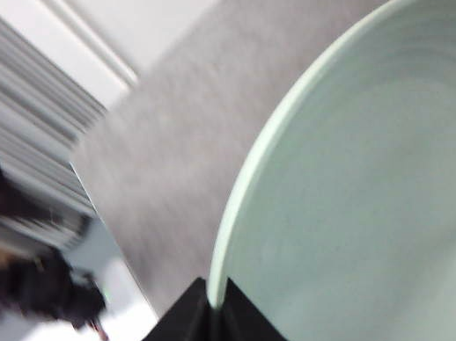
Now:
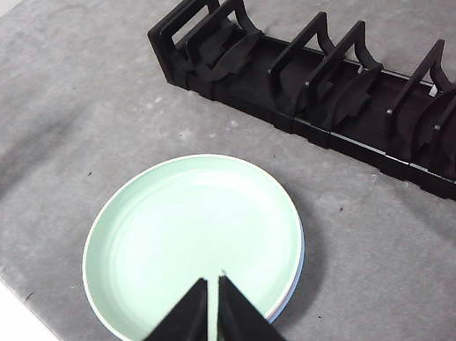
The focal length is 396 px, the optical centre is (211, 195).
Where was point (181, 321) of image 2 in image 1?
on the gripper
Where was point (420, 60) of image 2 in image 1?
out of view
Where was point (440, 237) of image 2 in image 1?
out of view
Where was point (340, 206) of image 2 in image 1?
out of view
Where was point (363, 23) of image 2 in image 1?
out of view
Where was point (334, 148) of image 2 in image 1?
out of view
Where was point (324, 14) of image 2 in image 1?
out of view
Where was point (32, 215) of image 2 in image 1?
hidden
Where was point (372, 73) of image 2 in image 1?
out of view
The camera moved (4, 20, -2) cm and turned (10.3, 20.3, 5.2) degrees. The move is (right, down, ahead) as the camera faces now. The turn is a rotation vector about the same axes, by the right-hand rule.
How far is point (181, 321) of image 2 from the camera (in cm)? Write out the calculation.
In image 1: it moves with the camera, so can't triangulate
Depth by eye ≈ 9.2 cm
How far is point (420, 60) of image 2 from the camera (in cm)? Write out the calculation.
In image 1: out of view, so can't triangulate
Depth by eye ≈ 45.7 cm
